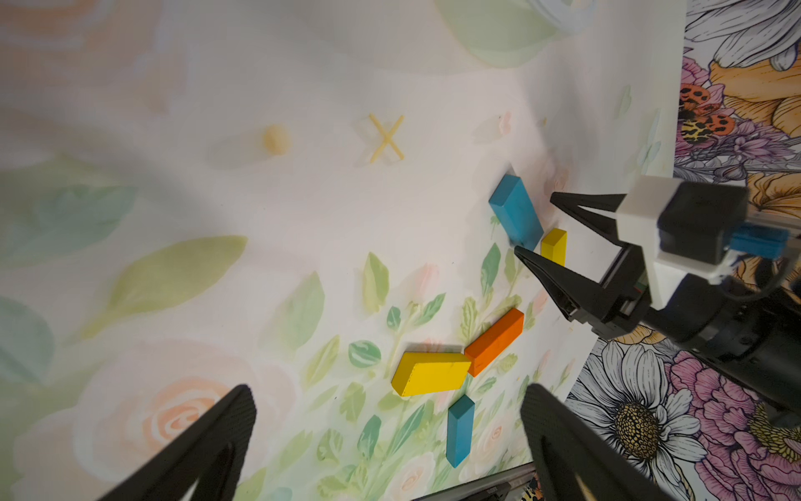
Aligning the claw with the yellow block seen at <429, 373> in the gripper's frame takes 0.032 metres to the right and 0.112 metres down.
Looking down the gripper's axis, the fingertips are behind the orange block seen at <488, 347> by 0.149 metres.
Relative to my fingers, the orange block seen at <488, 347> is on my right.
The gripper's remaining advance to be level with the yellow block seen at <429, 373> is 0.104 metres.
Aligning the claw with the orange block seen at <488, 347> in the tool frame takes 0.098 metres to the right and 0.131 metres down.
